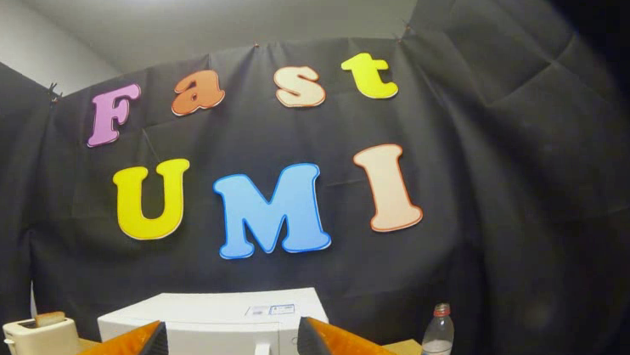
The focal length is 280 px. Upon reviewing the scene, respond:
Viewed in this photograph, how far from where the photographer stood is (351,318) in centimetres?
68.0

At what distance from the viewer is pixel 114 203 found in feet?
2.575

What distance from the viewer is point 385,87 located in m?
1.014

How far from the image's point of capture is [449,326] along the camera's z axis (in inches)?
14.59

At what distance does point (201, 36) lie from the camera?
78.70 inches

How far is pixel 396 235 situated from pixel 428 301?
24.3cm

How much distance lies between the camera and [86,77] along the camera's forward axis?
1.577 m

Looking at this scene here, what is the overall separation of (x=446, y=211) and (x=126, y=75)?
1431 millimetres

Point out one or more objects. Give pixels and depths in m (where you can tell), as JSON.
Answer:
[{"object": "cream toaster", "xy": [41, 339], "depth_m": 0.275}, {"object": "water bottle", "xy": [436, 335]}]

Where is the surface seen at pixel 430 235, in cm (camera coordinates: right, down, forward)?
(34.7, 17.6, 75.5)

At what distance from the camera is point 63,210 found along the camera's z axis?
28.46 inches

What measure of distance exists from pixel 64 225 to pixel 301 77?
44.16 inches

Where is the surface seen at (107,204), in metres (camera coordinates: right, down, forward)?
(-0.721, 0.090, 0.777)

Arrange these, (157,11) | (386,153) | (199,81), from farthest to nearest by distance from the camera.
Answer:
(157,11)
(199,81)
(386,153)

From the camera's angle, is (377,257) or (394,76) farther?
(394,76)

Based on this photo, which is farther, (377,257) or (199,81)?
(199,81)

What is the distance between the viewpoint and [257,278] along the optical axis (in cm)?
74.3

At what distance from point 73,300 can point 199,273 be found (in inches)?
20.98
